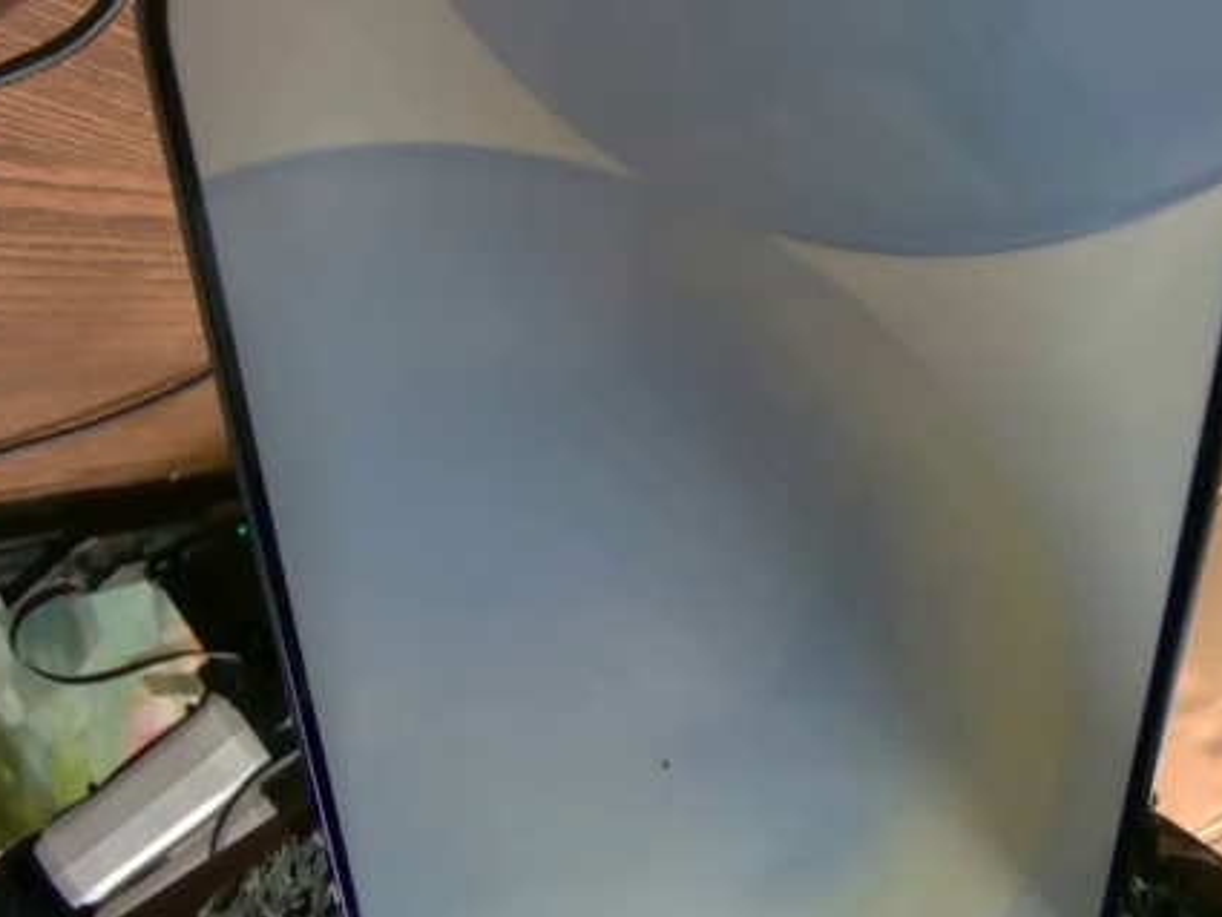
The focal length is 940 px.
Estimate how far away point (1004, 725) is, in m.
0.077
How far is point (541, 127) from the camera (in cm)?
6.1
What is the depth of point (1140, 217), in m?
0.061
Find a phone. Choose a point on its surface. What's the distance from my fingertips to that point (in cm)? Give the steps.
Where the fingertips would meet: at (735, 849), depth ≈ 9.5 cm
Phone: at (731, 297), depth ≈ 6.5 cm
Forward = object depth - fingertip depth = 6.5 - 9.5 = -3.0 cm
Right of the fingertips ≈ 0.0 cm
Down from the fingertips ≈ -4.9 cm
Distance = sqrt(forward^2 + right^2 + down^2) = sqrt((-3.0)^2 + 0.0^2 + (-4.9)^2) = 5.7 cm
